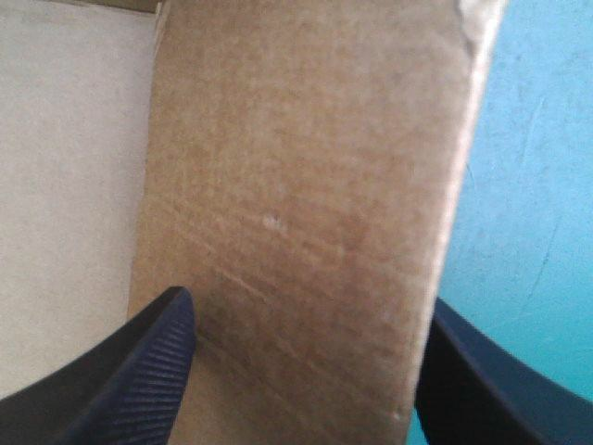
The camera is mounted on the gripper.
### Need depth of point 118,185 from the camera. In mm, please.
176 millimeters.

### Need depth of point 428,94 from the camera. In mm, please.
80 millimeters.

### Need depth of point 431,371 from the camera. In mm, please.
103 millimeters.

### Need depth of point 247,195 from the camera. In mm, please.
115 millimeters.

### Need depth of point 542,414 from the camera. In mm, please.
68 millimeters.

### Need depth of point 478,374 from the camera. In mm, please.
81 millimeters.

